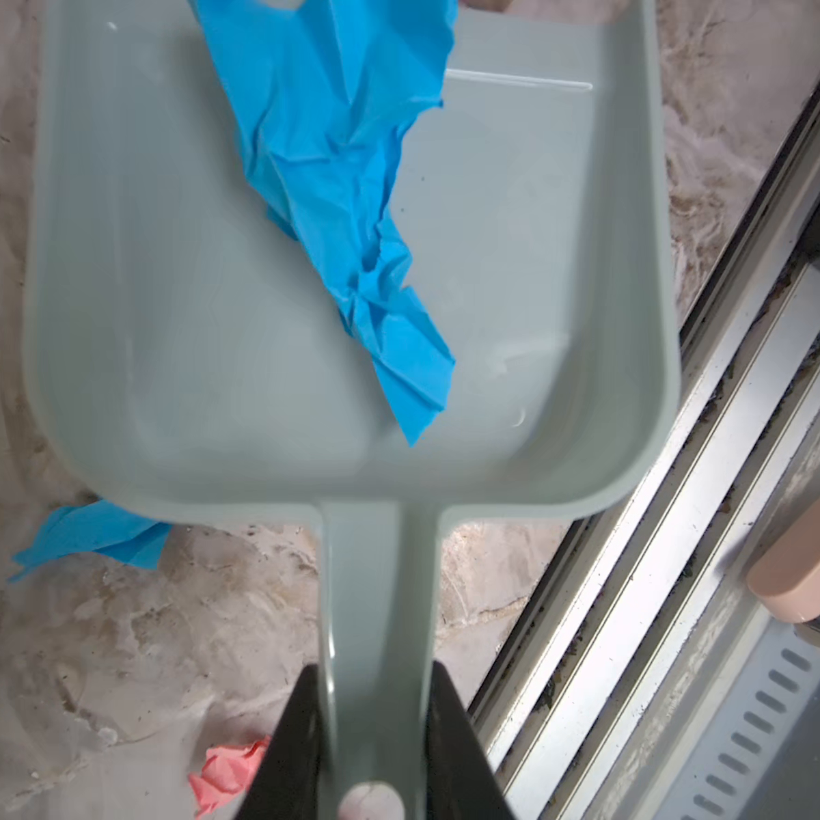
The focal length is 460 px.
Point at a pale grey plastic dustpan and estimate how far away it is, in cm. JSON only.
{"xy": [209, 402], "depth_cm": 10.0}
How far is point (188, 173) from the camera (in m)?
0.100
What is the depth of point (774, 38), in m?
0.194
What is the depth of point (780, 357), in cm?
20.7
